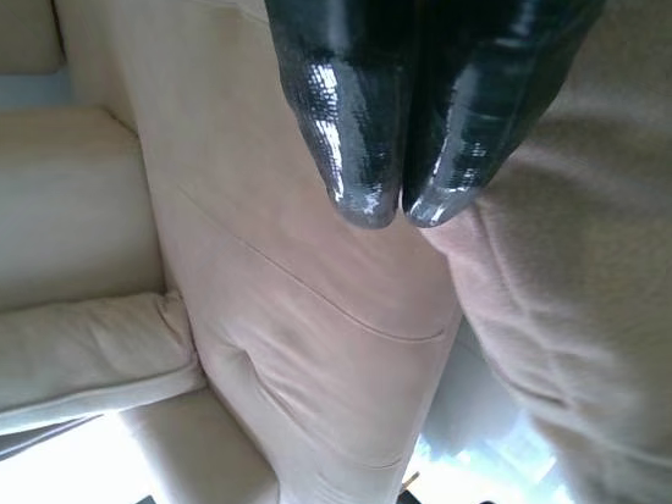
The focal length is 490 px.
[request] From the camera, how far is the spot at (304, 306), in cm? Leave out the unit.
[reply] 62.3
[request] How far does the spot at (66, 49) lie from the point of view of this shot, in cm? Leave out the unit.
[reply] 97.3
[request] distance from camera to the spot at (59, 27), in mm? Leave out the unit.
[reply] 959
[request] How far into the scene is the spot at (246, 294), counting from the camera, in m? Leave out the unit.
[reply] 0.731
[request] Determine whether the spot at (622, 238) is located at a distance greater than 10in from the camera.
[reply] No
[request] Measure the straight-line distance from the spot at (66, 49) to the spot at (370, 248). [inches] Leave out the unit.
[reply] 32.9
